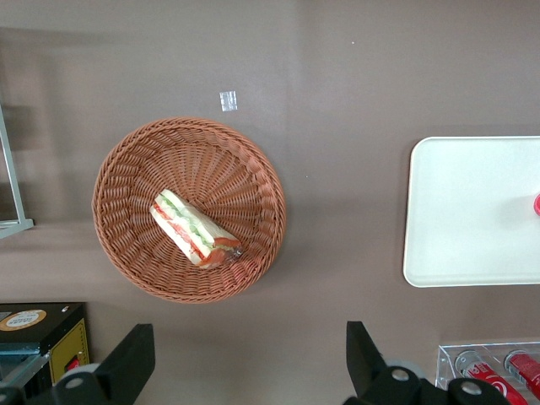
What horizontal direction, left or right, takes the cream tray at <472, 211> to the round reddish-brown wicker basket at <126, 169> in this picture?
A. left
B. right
A. left
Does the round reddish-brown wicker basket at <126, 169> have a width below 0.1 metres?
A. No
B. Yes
A. No
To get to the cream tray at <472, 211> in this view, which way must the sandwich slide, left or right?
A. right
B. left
A. right
